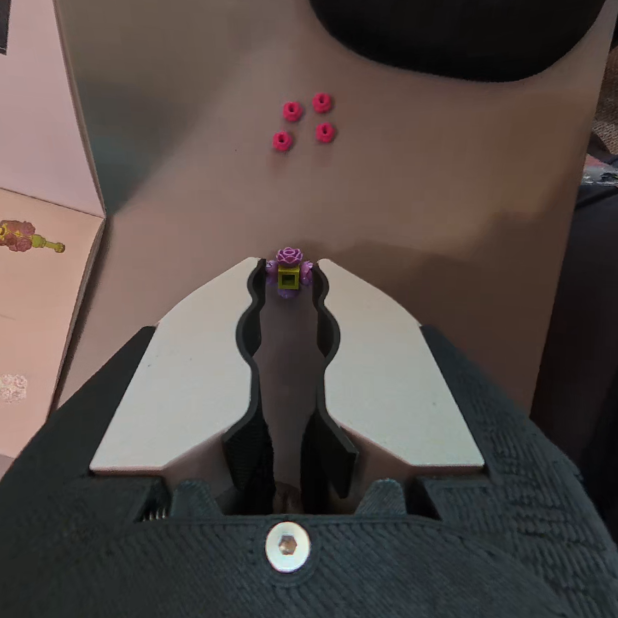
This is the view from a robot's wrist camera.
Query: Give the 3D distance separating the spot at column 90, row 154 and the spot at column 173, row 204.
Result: 0.034 m
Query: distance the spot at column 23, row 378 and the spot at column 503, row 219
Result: 0.206 m
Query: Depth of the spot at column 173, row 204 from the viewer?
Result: 0.146 m
